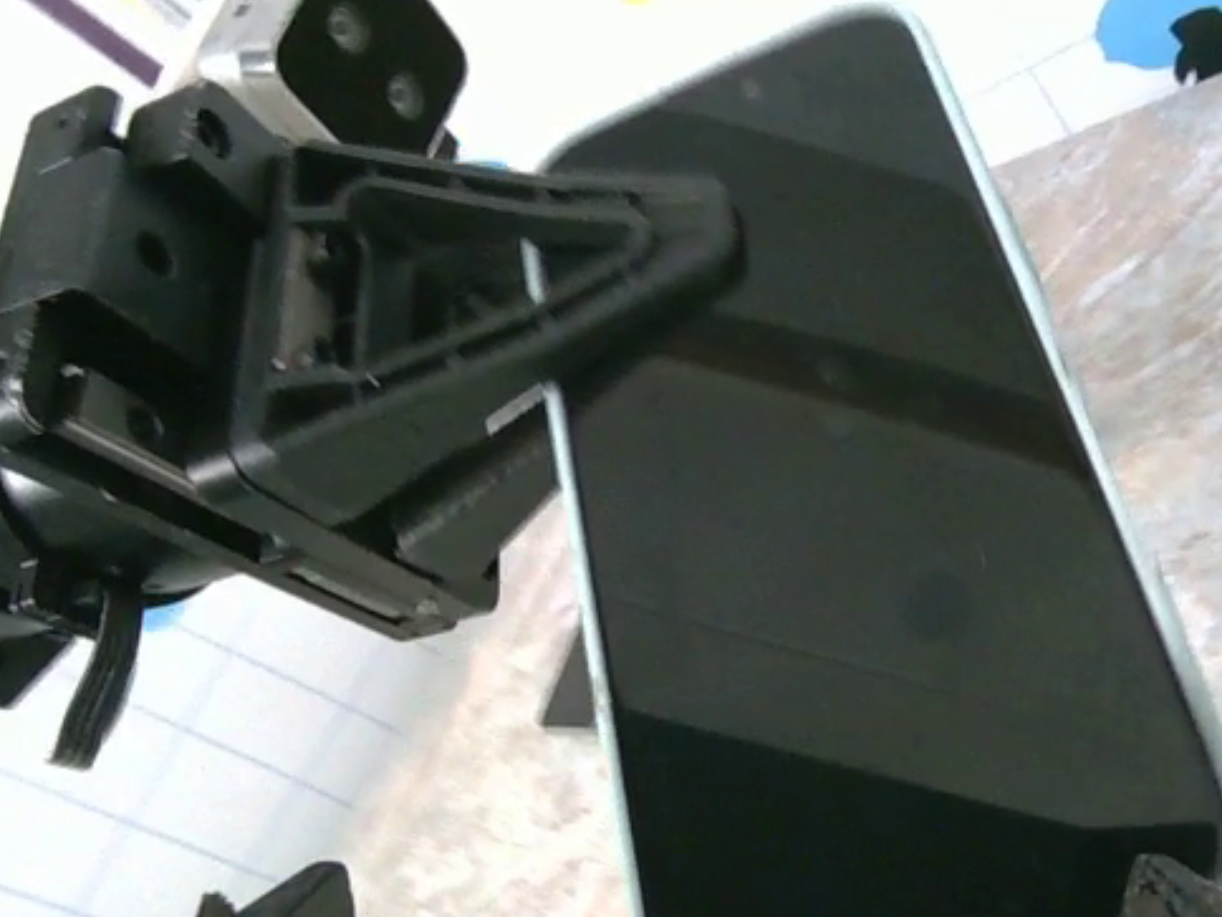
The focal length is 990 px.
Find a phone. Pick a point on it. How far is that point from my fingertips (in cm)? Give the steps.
Where the fingertips would meet: at (740, 913), depth ≈ 9.5 cm
Phone: at (907, 716), depth ≈ 11.8 cm
Forward = object depth - fingertip depth = 11.8 - 9.5 = 2.3 cm
Right of the fingertips ≈ 2.0 cm
Down from the fingertips ≈ -1.5 cm
Total distance = √(forward² + right² + down²) = √(2.3² + 2.0² + (-1.5)²) = 3.4 cm
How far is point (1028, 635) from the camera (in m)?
0.117
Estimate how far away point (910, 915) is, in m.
0.110
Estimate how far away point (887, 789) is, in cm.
11.6
